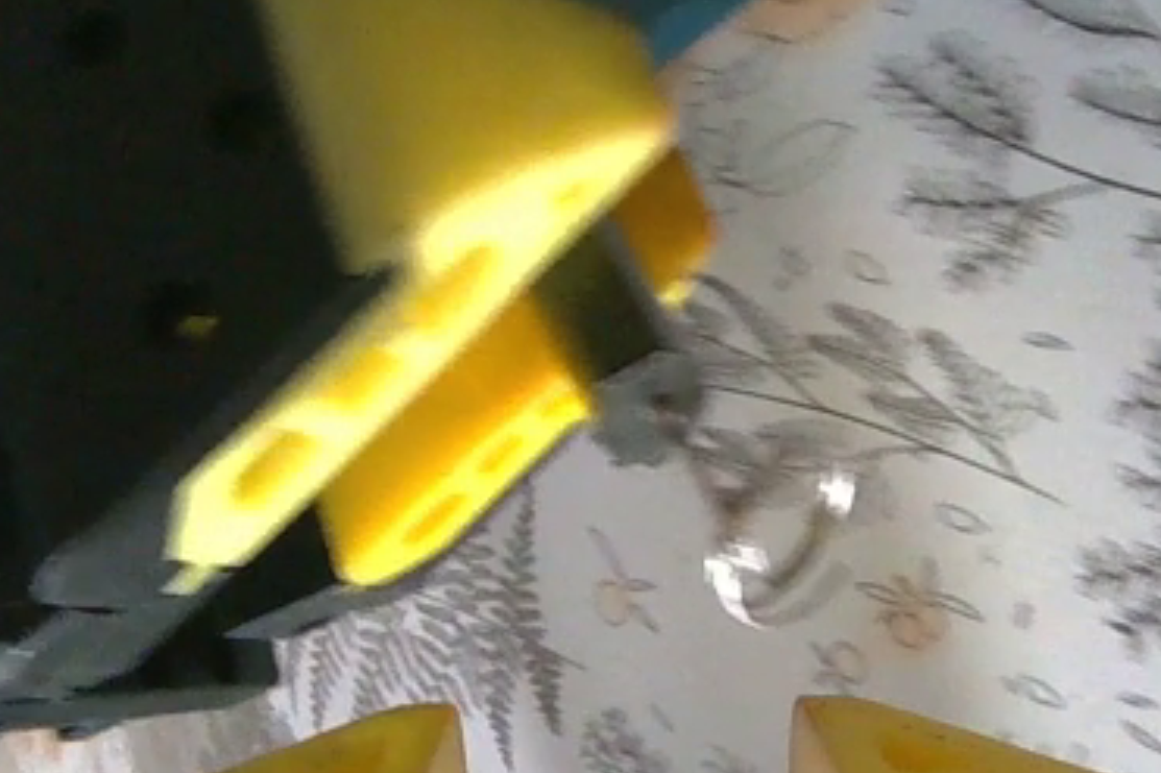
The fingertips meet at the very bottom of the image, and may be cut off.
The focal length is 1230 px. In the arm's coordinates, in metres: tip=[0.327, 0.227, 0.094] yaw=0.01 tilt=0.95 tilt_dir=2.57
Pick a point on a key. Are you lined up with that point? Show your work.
Key: pixel (658, 399)
Spot straight below the gripper: (1136, 595)
Offset right in the picture ≈ -0.020 m
Offset up in the picture ≈ 0.026 m
Picture right, in the arm's axes = (cos(yaw), sin(yaw)) = (cos(0.01), sin(0.01)) = (1.000, 0.010)
Picture up, in the arm's axes = (-sin(yaw), cos(yaw)) = (-0.010, 1.000)
Move = offset right × picture right + offset up × picture up = -0.020 × (1.000, 0.010) + 0.026 × (-0.010, 1.000) = (-0.020, 0.026) m
Goal = tip + move = (0.327, 0.227) + (-0.020, 0.026) = (0.307, 0.253) m
Distance to move = √((-0.020)² + 0.026²) = 0.033 m
Lined up (within 0.02 m)? 0.033 ≥ 0.02, so no
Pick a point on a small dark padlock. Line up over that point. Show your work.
Small dark padlock: pixel (599, 298)
Spot straight below the gripper: (1136, 595)
Offset right in the picture ≈ -0.022 m
Offset up in the picture ≈ 0.036 m
Picture right, in the arm's axes = (cos(yaw), sin(yaw)) = (cos(0.01), sin(0.01)) = (1.000, 0.010)
Picture up, in the arm's axes = (-sin(yaw), cos(yaw)) = (-0.010, 1.000)
Move = offset right × picture right + offset up × picture up = -0.022 × (1.000, 0.010) + 0.036 × (-0.010, 1.000) = (-0.022, 0.036) m
Goal = tip + move = (0.327, 0.227) + (-0.022, 0.036) = (0.305, 0.263) m
Distance to move = √((-0.022)² + 0.036²) = 0.042 m
Already lined up (within 0.02 m)? 0.042 ≥ 0.02, so no
